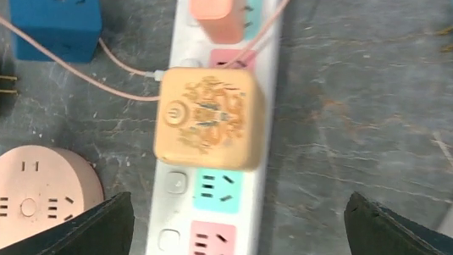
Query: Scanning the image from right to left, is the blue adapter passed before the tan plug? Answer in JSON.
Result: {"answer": "no"}
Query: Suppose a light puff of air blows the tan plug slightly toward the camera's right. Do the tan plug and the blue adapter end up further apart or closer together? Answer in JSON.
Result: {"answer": "further apart"}
